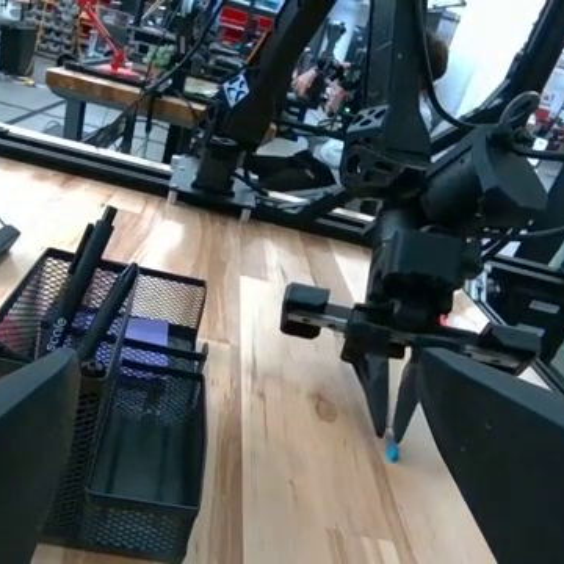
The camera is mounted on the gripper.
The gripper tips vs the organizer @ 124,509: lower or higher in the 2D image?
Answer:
higher
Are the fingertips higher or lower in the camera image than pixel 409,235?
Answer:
lower
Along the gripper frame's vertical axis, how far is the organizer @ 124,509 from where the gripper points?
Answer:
down 115 millimetres
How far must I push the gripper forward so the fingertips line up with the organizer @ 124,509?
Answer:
81 millimetres
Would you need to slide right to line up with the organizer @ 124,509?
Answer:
no
